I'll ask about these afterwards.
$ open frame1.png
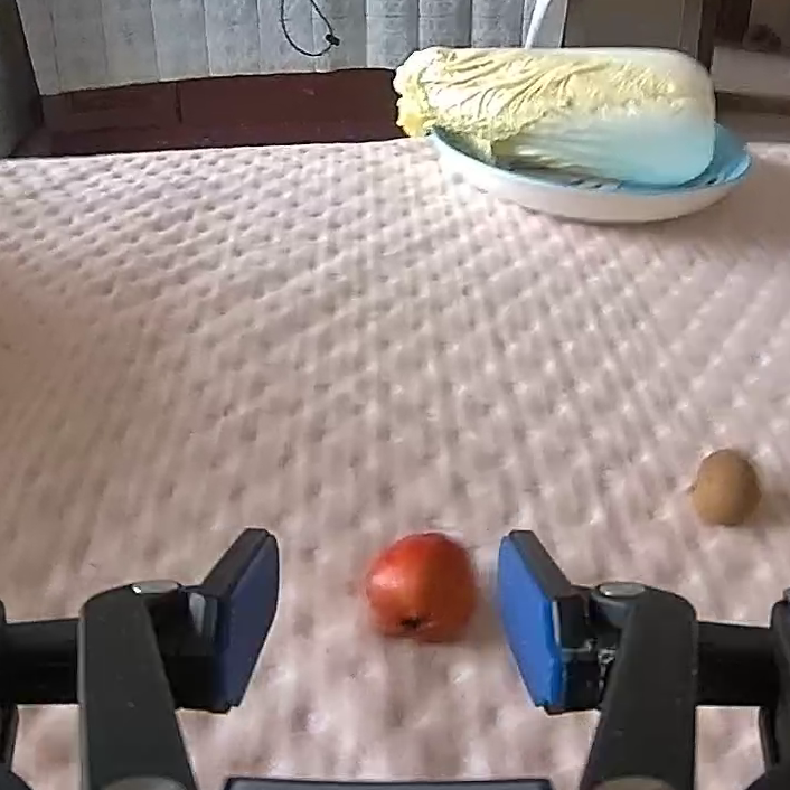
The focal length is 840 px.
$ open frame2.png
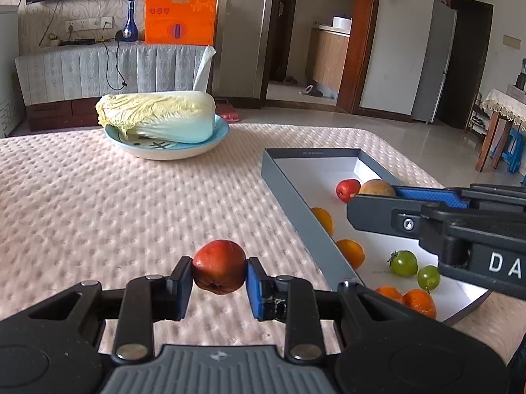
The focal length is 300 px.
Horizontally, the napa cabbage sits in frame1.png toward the right.
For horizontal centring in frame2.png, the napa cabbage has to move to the right.
